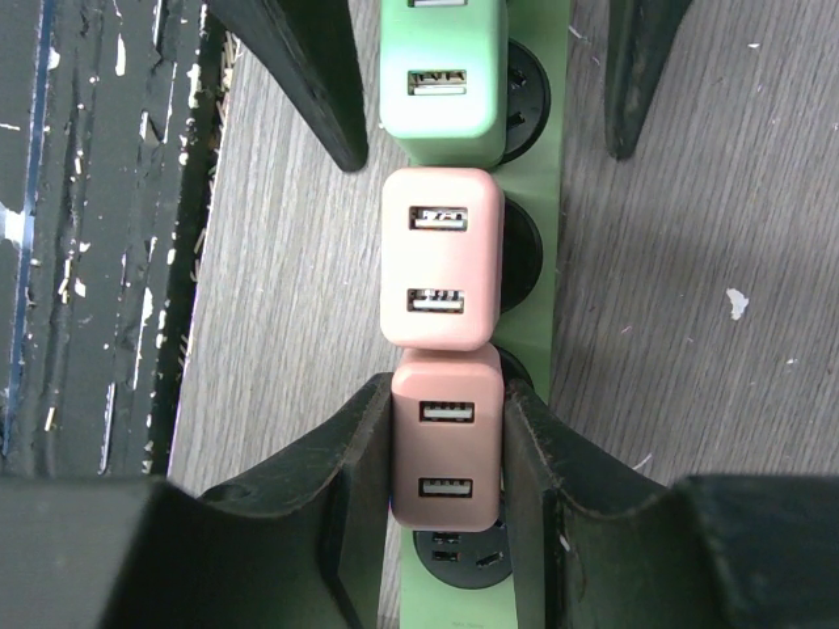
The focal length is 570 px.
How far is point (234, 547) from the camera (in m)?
0.046
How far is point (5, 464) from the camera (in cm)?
23.1
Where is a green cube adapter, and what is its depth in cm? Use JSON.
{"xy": [442, 38], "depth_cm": 11.7}
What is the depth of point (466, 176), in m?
0.121
